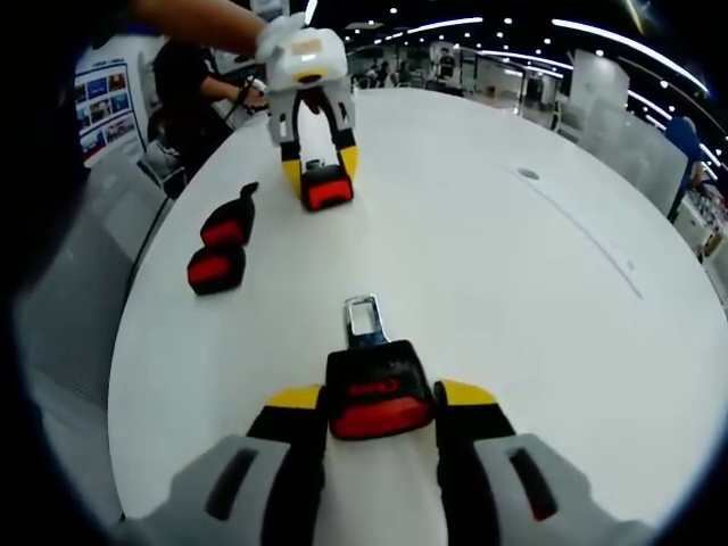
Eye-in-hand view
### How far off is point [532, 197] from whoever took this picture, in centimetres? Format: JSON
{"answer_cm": 24.7}

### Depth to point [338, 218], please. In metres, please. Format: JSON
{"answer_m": 0.228}

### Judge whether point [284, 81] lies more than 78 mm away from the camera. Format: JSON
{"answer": true}

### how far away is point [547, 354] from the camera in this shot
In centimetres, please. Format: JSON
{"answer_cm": 12.3}

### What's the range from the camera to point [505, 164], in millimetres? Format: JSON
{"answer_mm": 316}

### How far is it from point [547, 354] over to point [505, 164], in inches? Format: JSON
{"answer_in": 12.6}

